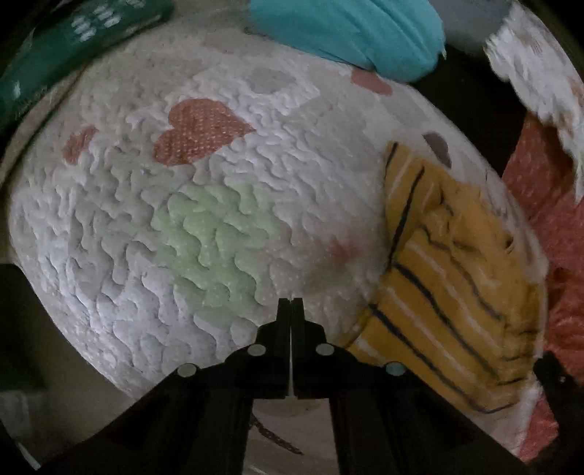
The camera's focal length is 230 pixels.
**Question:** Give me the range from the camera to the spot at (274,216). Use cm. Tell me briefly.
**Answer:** The spot at (274,216) lies at roughly 16.0 cm from the camera.

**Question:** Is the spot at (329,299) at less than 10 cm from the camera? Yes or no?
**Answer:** No.

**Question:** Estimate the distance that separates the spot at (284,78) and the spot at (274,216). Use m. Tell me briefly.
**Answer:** The distance from the spot at (284,78) to the spot at (274,216) is 0.199 m.

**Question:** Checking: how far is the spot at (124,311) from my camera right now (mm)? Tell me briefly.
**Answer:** From where the picture was taken, the spot at (124,311) is about 110 mm away.

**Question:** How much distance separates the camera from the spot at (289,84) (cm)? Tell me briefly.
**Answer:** The spot at (289,84) appears at a camera distance of 22.3 cm.

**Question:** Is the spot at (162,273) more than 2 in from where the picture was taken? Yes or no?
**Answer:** Yes.

